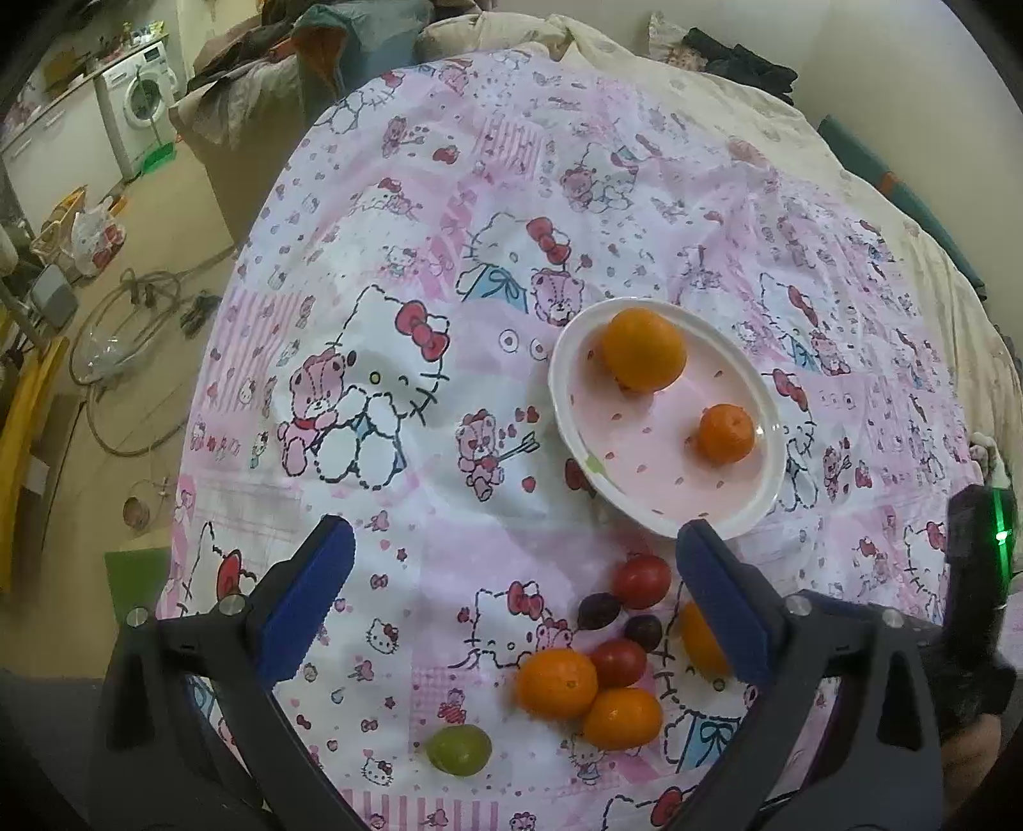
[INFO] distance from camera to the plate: 0.26 m
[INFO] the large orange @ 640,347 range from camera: 0.25 m
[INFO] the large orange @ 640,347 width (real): 0.06 m
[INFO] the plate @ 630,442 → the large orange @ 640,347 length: 0.07 m
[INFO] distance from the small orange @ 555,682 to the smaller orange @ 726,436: 0.20 m
